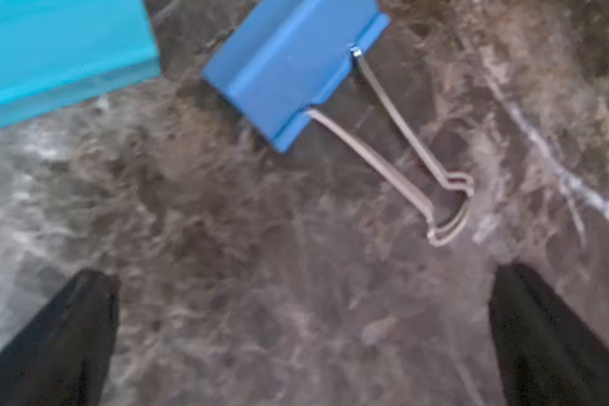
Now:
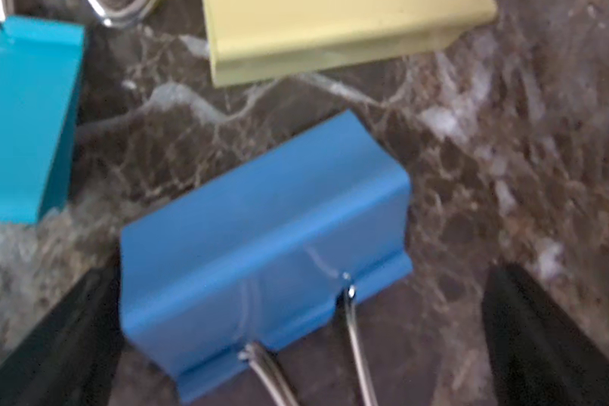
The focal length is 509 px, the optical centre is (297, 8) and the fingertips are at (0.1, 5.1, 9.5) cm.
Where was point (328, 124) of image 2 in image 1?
out of view
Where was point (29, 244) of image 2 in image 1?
[147, 105]
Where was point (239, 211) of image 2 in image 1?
[269, 14]
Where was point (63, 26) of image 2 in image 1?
out of view
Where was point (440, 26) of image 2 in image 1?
out of view
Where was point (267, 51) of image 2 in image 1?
out of view
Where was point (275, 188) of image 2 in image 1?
out of view
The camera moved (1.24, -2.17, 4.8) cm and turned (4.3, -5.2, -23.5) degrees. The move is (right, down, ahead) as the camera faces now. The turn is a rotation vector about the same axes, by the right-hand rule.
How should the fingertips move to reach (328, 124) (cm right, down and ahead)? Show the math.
Match in image 1: out of view, so can't triangulate
Estimated depth ~ 10.6 cm
Right of the camera ~ 0.6 cm
Down from the camera ~ 2.2 cm
Offset = (right, down, depth) - fingertips = (0.6, 2.2, 10.6) - (0.1, 5.1, 9.5) = (0.5, -2.9, 1.1) cm
Between the fingers? no
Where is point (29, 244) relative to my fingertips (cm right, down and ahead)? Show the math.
Match in image 1: (147, 105)
Lens distortion: small
With the camera's turn undone = (147, 105) rotated by (-4.3, 5.2, 23.5) degrees = (160, 83)
Parallax in y = 83 - 244 = -161 px
Pixels from centre = 83 - 8 = 75 px
Depth = (focal length * move down - pixels from centre * move ahead) / parallax = (509 * (-2.17) - 75 * 4.8) / (-161) = (-1104.53 - 360) / (-161) = -1464.53 / (-161) = 9.1 cm
Right of the camera ~ -4.8 cm
Down from the camera ~ 3.9 cm
Offset = (right, down, depth) - fingertips = (-4.8, 3.9, 9.1) - (0.1, 5.1, 9.5) = (-4.9, -1.2, -0.4) cm
Between the fingers? maybe
